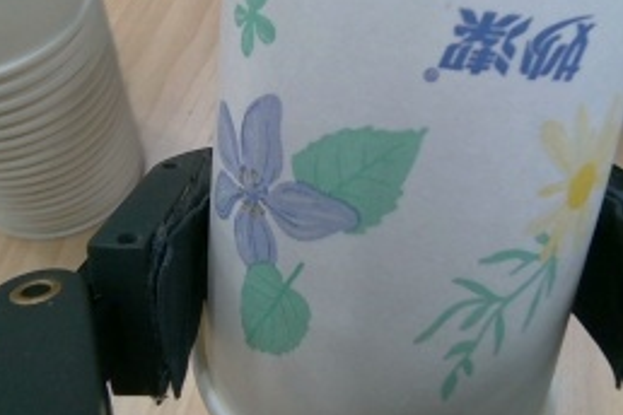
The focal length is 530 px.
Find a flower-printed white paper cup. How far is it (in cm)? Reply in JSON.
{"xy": [438, 18], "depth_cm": 5.4}
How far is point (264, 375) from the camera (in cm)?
7.6
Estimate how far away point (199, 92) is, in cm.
25.4
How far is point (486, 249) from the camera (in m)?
0.063
